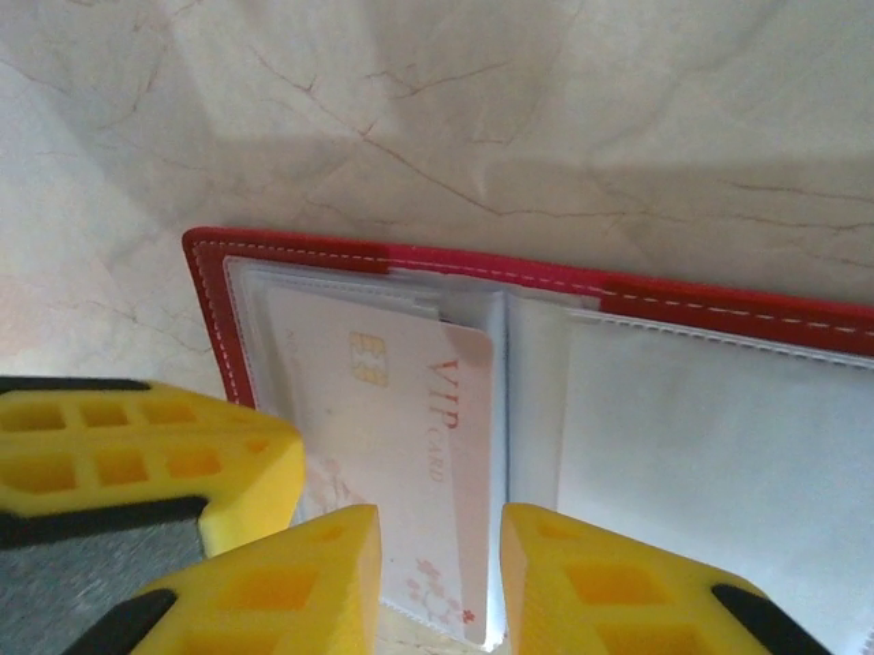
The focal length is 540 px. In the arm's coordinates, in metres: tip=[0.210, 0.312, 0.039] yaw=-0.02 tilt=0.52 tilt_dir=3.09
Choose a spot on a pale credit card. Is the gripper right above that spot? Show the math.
Pale credit card: at (387, 389)
Going straight down, the gripper lands at: (484, 469)
Error right in the image ~ -0.023 m
Error up in the image ~ 0.012 m
Image right, in the arm's axes = (cos(yaw), sin(yaw)) = (cos(-0.02), sin(-0.02)) = (1.000, -0.020)
Image up, in the arm's axes = (-sin(yaw), cos(yaw)) = (0.020, 1.000)
Move = error right * image right + error up * image up = -0.023 * (1.000, -0.020) + 0.012 * (0.020, 1.000) = (-0.023, 0.012) m
Goal = tip + move = (0.210, 0.312) + (-0.023, 0.012) = (0.187, 0.324) m
Length of the move = sqrt((-0.023)**2 + 0.012**2) = 0.026 m
Lined up (within 0.02 m)? 0.026 >= 0.02, so no
